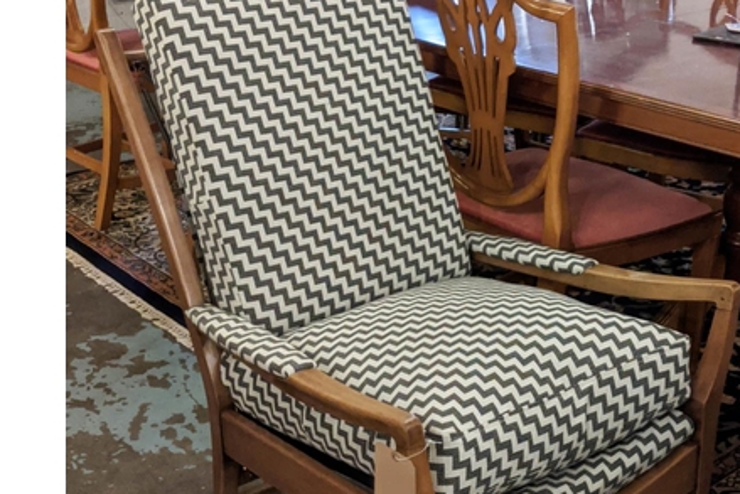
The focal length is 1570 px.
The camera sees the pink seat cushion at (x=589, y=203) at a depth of 8.7 feet.
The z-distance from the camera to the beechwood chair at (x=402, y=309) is 7.3 feet.
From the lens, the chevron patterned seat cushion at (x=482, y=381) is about 6.6 feet away.
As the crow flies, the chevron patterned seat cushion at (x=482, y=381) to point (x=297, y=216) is 1.3 feet.
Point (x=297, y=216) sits 7.3 feet from the camera.
